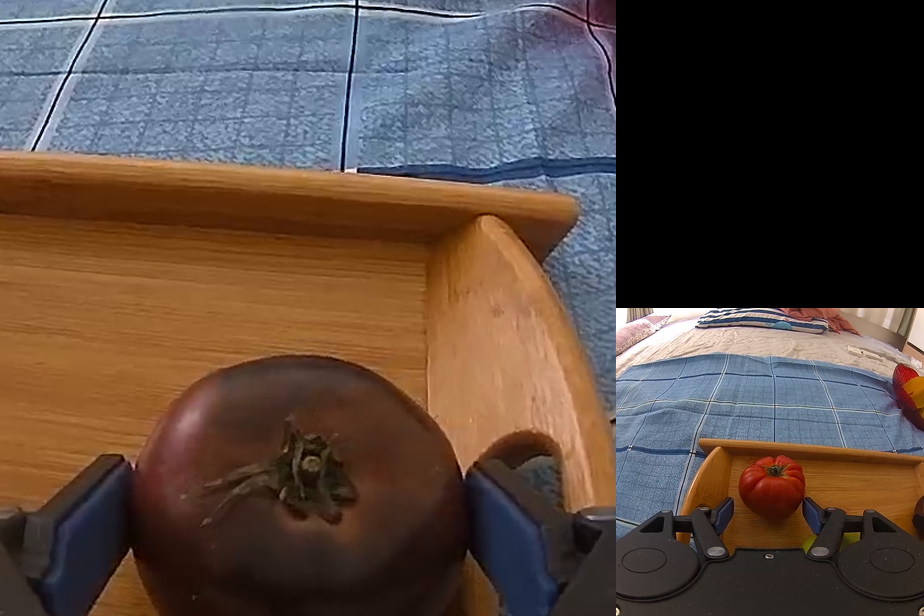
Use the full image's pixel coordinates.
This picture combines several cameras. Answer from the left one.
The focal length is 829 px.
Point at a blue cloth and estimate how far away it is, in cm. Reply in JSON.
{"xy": [88, 10], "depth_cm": 33.2}
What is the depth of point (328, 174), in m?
0.232
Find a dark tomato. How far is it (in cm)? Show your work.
Pixel: (301, 520)
Opposite edges: (132, 520), (468, 520)
Size in pixels = 468 − 132 = 336 px
True size ≈ 5.4 cm
Depth = focal length × true size ÷ size in pixels = 829 × 5.4 ÷ 336 = 13.3 cm
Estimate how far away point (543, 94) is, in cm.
29.4
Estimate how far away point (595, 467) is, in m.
0.157
